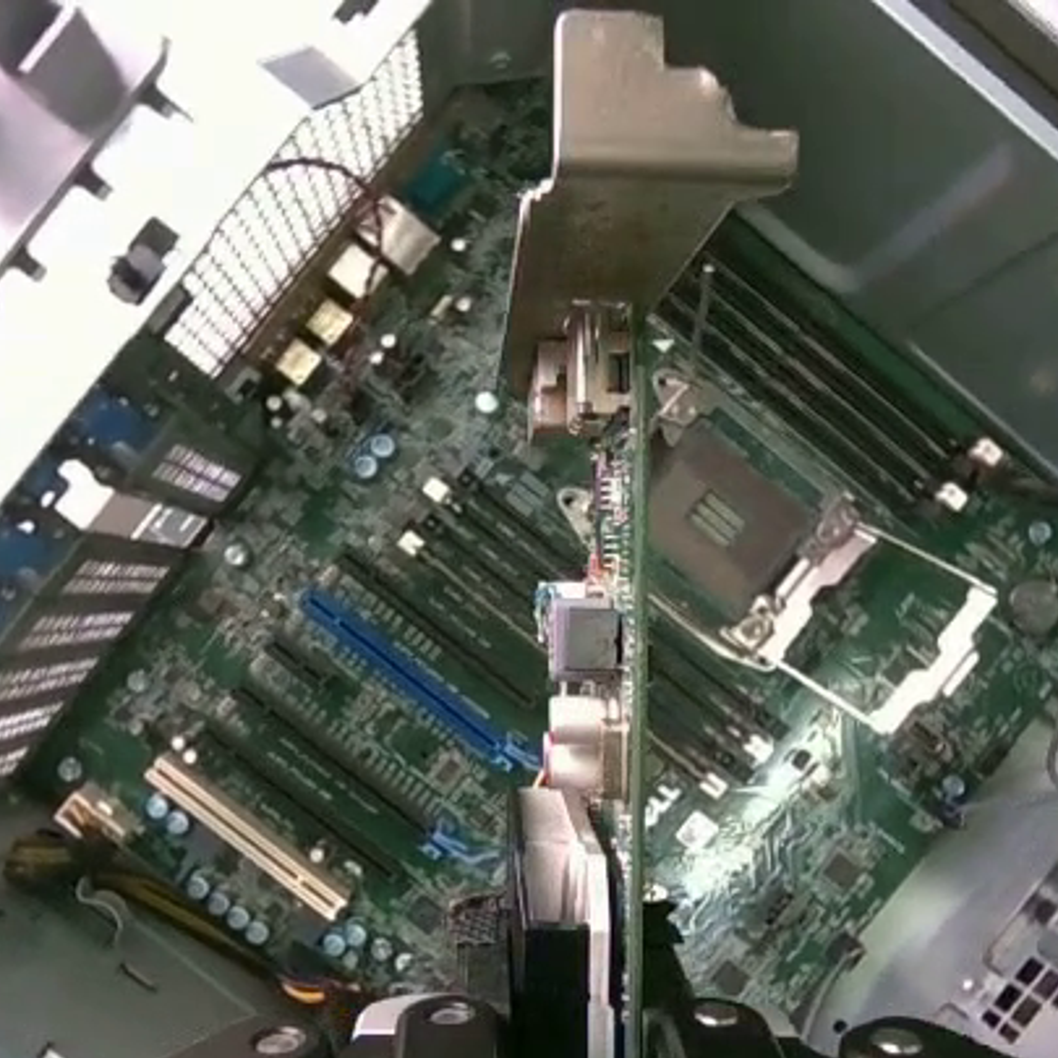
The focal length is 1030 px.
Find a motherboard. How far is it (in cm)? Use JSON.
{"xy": [317, 724], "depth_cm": 37.9}
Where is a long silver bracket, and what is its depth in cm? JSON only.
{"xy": [654, 158], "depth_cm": 10.0}
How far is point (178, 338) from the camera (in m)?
0.29
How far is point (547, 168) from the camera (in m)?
0.37
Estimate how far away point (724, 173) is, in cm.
10.1
